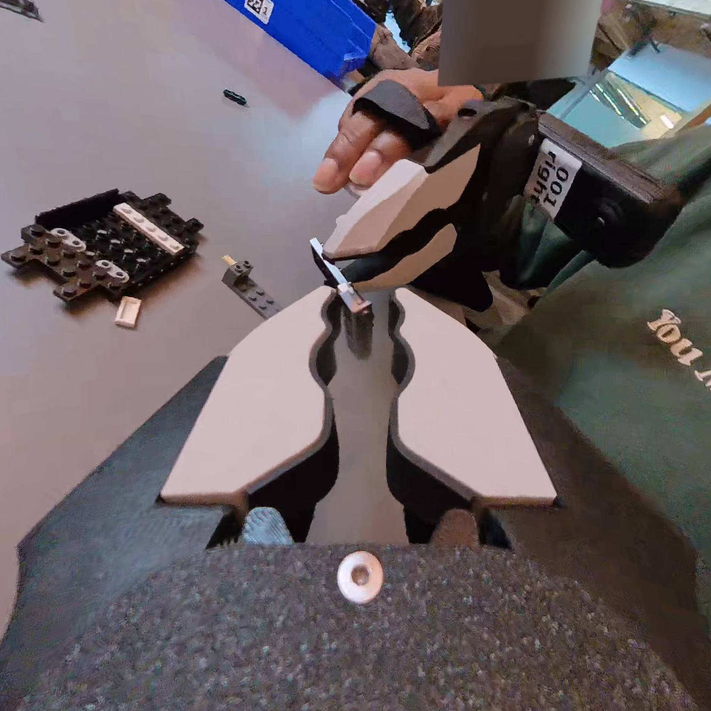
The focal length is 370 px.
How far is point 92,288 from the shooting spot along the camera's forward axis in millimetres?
175

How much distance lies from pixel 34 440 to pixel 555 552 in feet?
0.552

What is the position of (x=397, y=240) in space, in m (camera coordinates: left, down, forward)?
(-0.022, -0.061, 0.191)

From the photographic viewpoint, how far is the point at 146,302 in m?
0.194

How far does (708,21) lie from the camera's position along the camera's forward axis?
408.7cm

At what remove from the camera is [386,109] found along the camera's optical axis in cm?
15.9

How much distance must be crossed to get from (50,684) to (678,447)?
24.7 centimetres

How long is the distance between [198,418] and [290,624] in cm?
4.3

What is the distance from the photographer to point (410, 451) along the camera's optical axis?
7.2 cm

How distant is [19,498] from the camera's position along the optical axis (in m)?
0.133

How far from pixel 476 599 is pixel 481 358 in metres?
0.055

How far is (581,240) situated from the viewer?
0.202 metres

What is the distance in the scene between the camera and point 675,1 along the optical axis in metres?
4.104

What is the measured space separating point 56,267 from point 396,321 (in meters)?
0.162

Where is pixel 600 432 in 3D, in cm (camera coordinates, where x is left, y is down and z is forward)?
(-14.4, 4.4, 21.8)

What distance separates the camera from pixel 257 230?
10.81 inches

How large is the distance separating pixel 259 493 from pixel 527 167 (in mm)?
237

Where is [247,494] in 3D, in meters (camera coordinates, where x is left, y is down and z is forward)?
(0.018, 0.023, 0.065)
